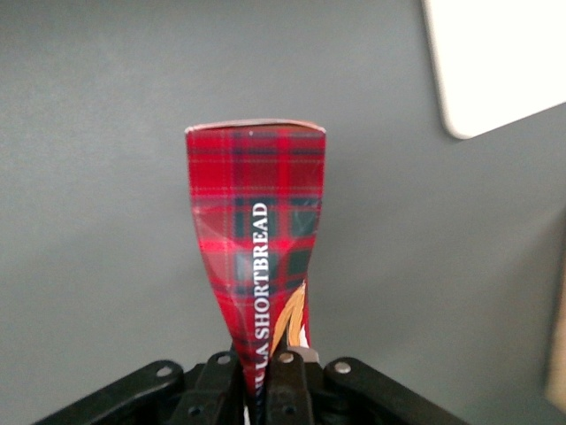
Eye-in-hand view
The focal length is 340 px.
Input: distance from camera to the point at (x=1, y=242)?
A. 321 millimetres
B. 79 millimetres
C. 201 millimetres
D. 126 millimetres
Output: A
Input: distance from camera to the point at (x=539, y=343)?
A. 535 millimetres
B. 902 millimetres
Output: A
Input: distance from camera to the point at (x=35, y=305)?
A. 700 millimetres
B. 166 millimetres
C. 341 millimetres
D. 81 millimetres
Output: C
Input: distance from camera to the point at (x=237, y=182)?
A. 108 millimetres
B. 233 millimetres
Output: A
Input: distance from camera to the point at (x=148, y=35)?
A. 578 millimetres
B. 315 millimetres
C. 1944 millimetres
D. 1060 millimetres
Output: B
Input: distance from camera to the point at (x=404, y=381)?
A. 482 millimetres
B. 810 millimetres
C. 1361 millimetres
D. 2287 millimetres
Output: A
